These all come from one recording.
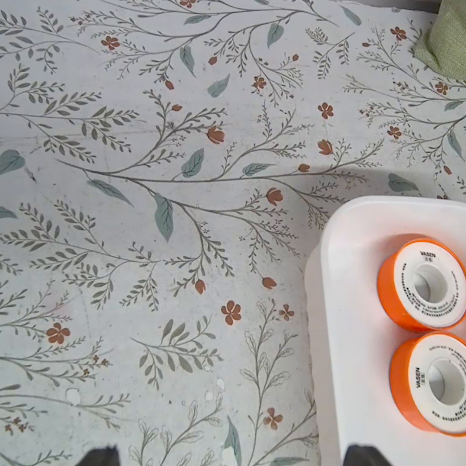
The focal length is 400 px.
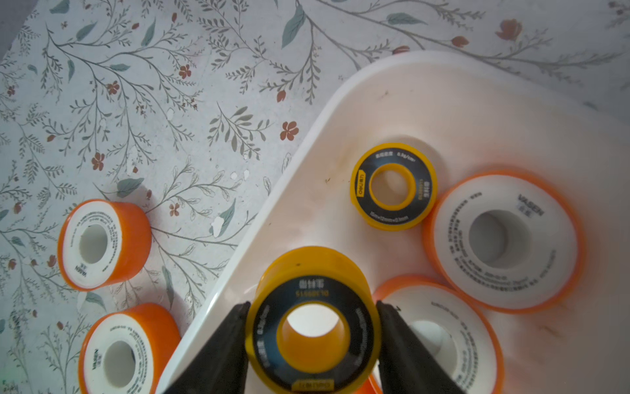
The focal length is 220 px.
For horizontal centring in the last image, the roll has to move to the right.
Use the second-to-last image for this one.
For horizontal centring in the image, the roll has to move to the left.
